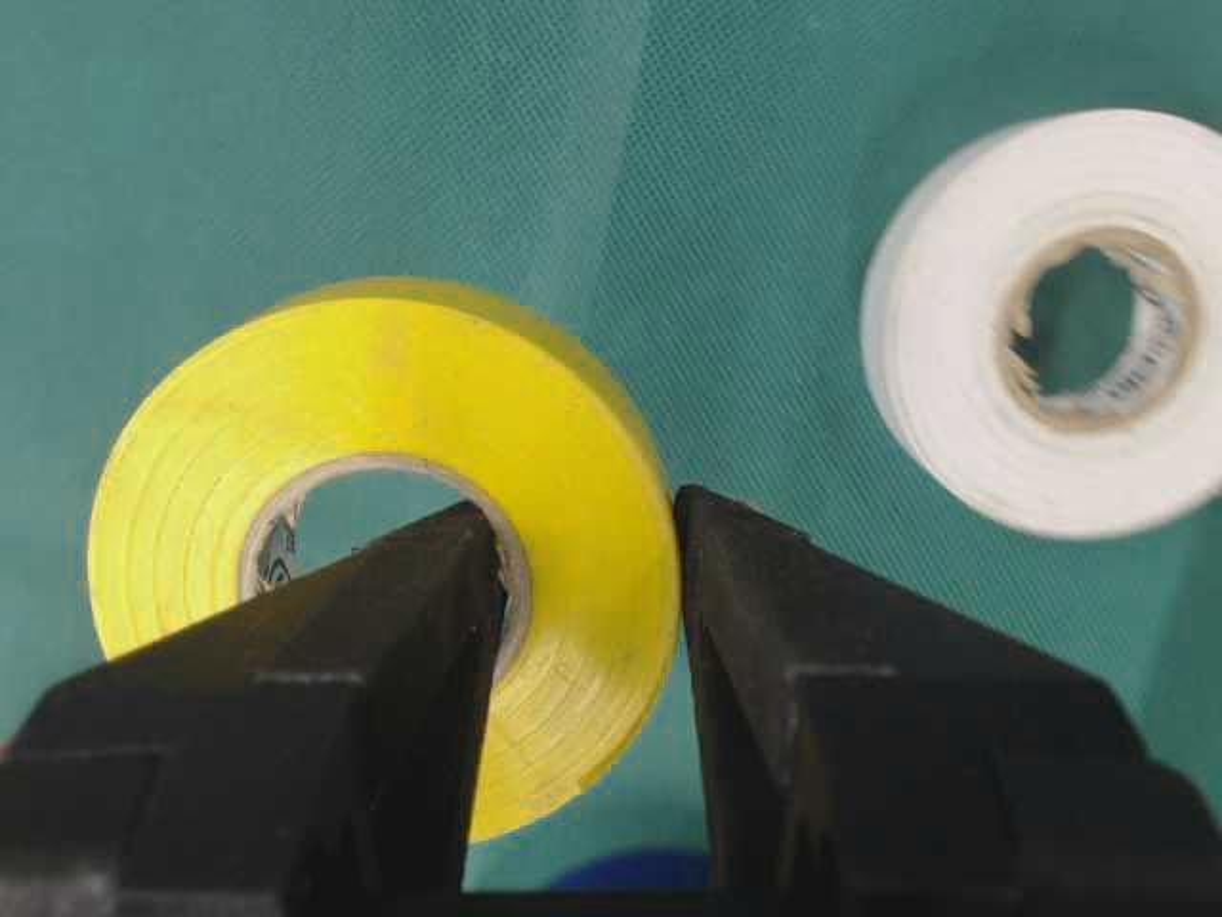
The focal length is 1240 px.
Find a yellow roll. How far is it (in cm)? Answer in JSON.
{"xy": [440, 377], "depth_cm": 13.8}
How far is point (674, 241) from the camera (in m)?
0.23
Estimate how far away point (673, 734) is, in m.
0.26
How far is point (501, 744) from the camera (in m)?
0.15
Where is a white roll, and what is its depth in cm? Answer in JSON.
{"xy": [1114, 457], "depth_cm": 22.4}
